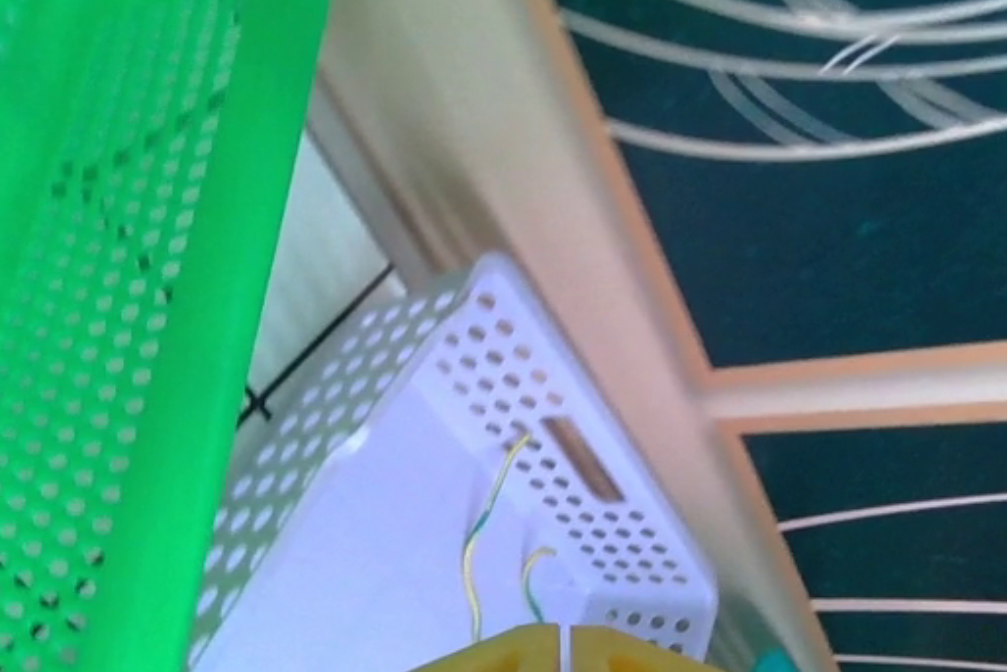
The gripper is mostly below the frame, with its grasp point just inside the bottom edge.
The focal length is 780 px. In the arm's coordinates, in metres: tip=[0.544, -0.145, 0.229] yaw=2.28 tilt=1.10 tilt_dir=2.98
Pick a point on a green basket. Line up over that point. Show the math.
Green basket: at (89, 296)
Where the gripper would land: (1, 579)
Offset right in the image ~ 0.015 m
Offset up in the image ~ 0.073 m
Image right, in the arm's axes = (cos(yaw), sin(yaw)) = (cos(2.28), sin(2.28)) = (-0.651, 0.759)
Image up, in the arm's axes = (-sin(yaw), cos(yaw)) = (-0.759, -0.651)
Move = offset right * image right + offset up * image up = 0.015 * (-0.651, 0.759) + 0.073 * (-0.759, -0.651) = (-0.065, -0.036) m
New position = tip + move = (0.544, -0.145) + (-0.065, -0.036) = (0.479, -0.181) m
Length of the move = sqrt((-0.065)**2 + (-0.036)**2) = 0.074 m
Lined up before the move (within 0.02 m)? 0.074 >= 0.02, so no
